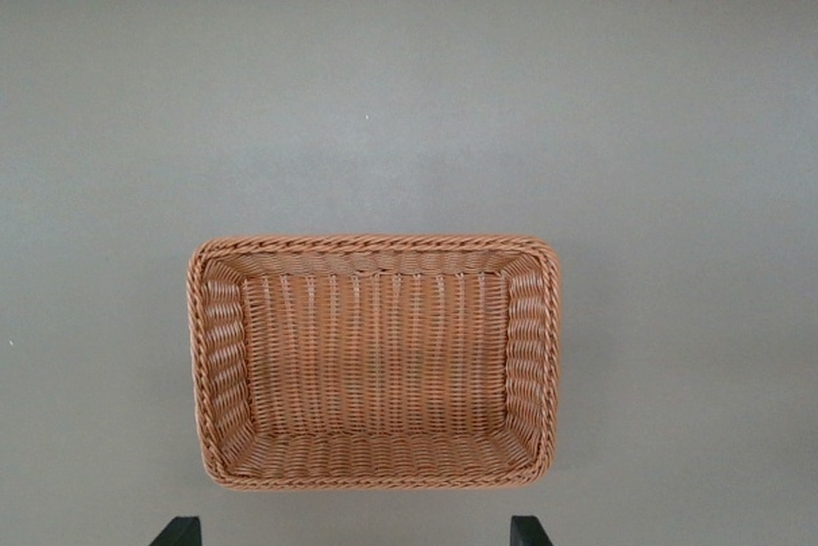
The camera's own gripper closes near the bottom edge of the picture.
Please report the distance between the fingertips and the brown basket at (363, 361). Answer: 38.3 cm from the fingertips.
